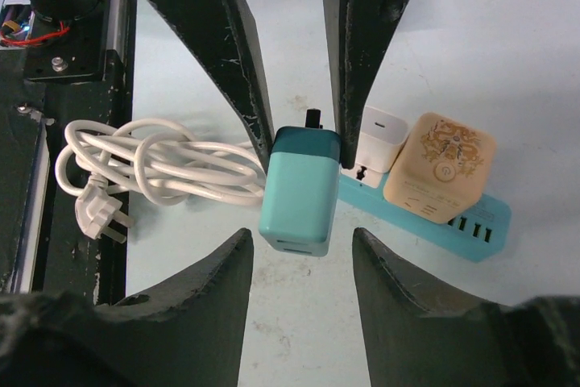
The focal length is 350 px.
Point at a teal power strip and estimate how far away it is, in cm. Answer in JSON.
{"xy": [472, 235], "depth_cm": 27.6}
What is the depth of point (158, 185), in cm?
27.5
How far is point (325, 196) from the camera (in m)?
0.127
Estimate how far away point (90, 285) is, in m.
0.265
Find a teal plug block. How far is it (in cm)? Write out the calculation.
Position in the image: (301, 187)
Edge pixels: (291, 252), (311, 128)
Size in pixels = √((311 − 291)² + (252 − 128)²) = 126 px
True size ≈ 4.9 cm
Depth = focal length × true size ÷ size in pixels = 350 × 4.9 ÷ 126 = 13.6 cm
